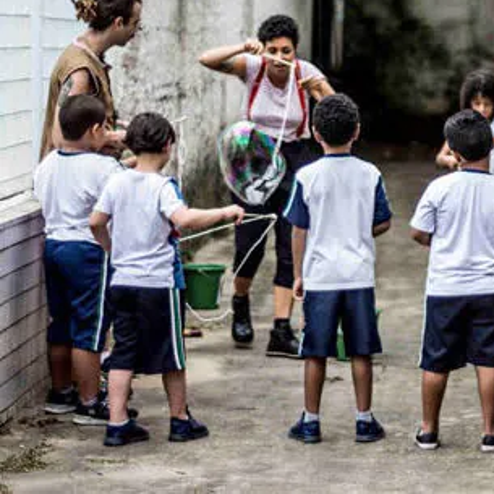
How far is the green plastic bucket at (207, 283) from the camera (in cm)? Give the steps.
Endpoints: (204, 263), (204, 310)
Actual size ≈ 27.5 cm
Size in pixels = 310 - 263 = 47 px
Focal length ≈ 1560 px
Depth = focal length × actual size / size in pixels = 1560 × 27.5 / 47 = 912.8 cm
